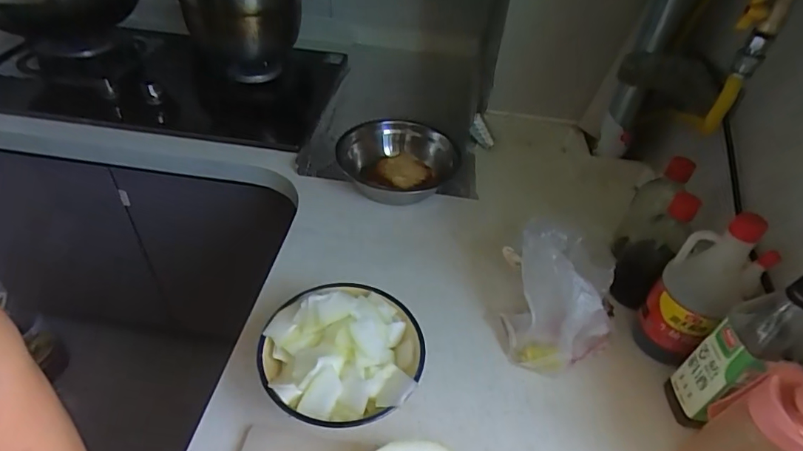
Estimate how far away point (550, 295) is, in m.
0.534
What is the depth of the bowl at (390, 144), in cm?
81.9
